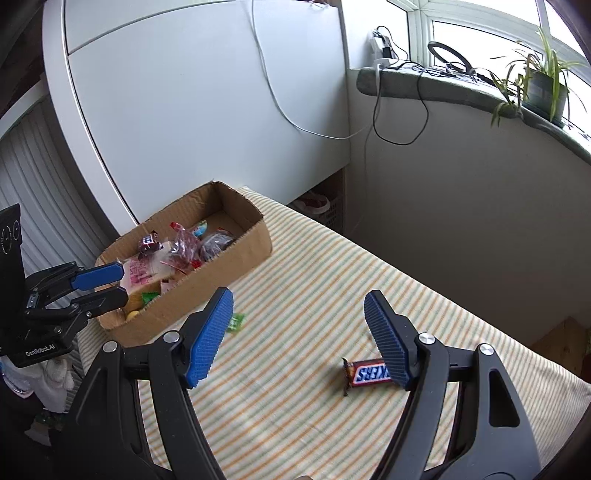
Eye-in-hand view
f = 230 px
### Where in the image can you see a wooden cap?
This image doesn't seem to have a wooden cap in it.

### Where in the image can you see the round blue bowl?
There isn't a round blue bowl in this view.

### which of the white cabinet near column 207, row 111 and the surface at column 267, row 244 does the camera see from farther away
The white cabinet near column 207, row 111 is farther.

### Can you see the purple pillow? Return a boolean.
False

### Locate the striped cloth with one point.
column 314, row 266

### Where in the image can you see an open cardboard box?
column 240, row 259

